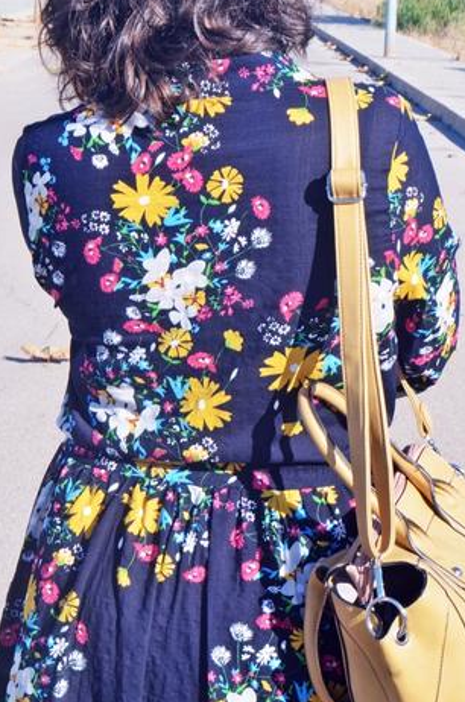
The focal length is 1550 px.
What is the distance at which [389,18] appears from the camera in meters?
27.8

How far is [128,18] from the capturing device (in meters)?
1.88

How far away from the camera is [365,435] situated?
174 cm

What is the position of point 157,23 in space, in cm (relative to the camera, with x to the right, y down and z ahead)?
(-9, -40, 187)

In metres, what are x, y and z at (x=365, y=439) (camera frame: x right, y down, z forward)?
(0.15, 0.10, 1.73)

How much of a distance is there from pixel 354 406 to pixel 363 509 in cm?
12

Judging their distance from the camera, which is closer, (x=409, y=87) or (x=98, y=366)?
(x=98, y=366)

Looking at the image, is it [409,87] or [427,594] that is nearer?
[427,594]

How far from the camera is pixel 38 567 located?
6.80 ft

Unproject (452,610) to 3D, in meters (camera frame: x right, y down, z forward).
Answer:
(0.25, 0.29, 1.74)

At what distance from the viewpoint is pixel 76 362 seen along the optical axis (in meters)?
2.06

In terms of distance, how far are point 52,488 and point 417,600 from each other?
1.99 ft

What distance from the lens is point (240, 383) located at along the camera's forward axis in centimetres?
193

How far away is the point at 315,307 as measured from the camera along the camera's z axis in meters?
1.90

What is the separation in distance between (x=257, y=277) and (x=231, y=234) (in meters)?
0.06

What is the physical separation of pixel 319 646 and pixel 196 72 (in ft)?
2.36

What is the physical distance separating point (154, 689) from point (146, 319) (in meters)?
0.46

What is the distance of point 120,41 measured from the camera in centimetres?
187

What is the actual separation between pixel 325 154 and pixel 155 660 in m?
0.66

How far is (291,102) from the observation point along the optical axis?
6.06 ft
